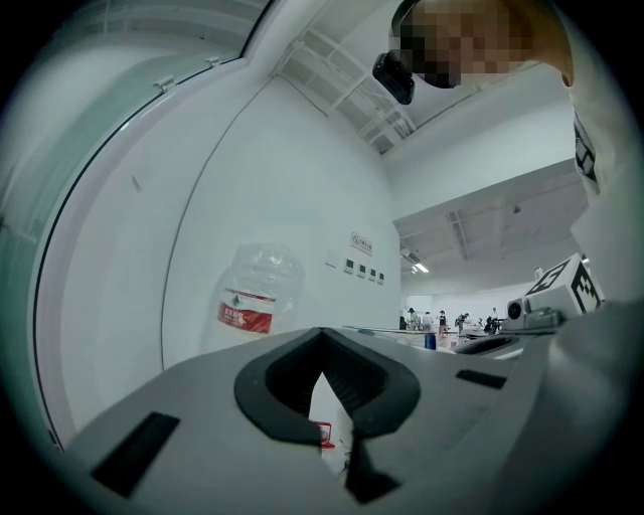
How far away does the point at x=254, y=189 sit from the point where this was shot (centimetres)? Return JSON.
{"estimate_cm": 68.1}
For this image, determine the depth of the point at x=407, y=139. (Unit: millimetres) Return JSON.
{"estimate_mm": 1679}
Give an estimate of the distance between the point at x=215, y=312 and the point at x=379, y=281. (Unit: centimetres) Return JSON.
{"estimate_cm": 111.4}
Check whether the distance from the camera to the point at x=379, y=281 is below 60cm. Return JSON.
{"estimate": false}
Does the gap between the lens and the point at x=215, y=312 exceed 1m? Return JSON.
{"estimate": false}
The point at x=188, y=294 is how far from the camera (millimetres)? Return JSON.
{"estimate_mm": 440}
